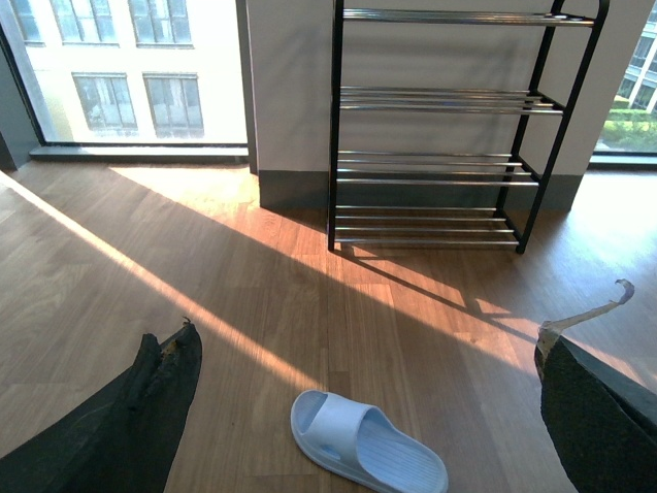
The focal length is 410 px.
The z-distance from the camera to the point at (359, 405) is 58.4 cm.
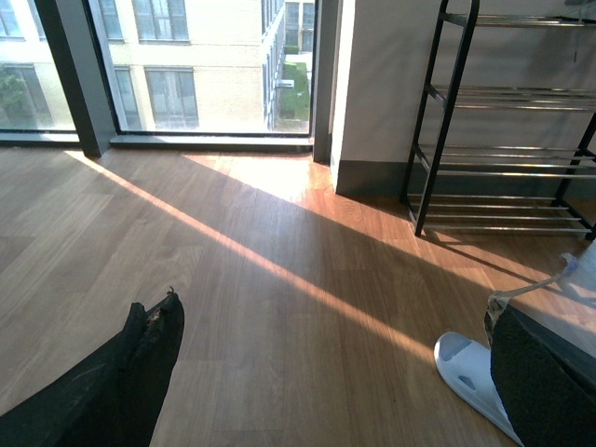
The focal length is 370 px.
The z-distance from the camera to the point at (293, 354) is 67.3 cm.
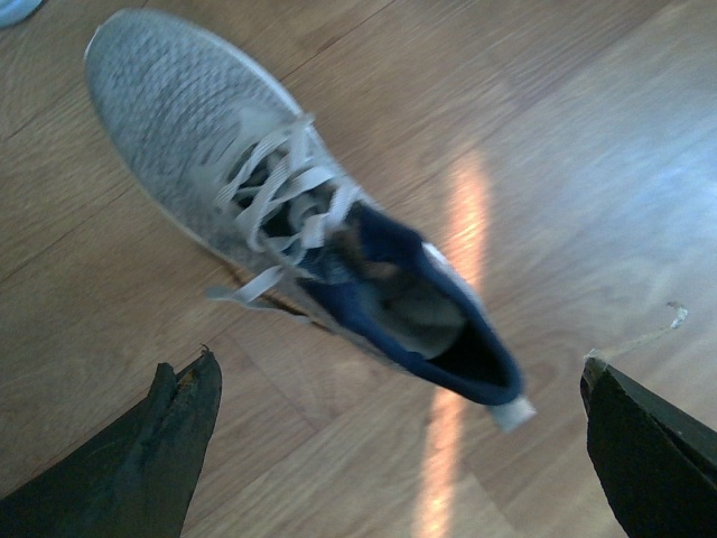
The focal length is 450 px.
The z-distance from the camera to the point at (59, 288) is 28.5 cm.
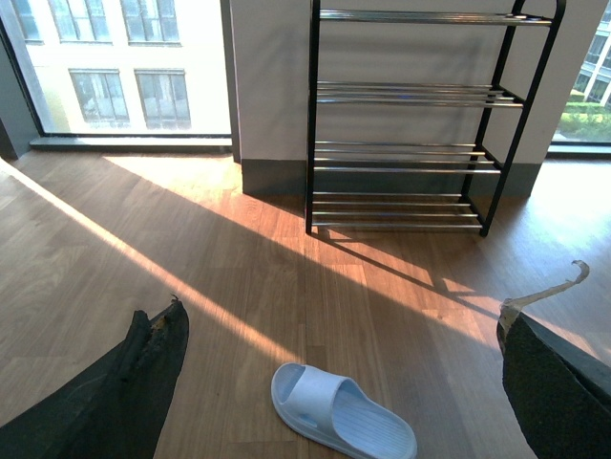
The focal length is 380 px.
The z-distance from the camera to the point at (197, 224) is 104.8 cm.
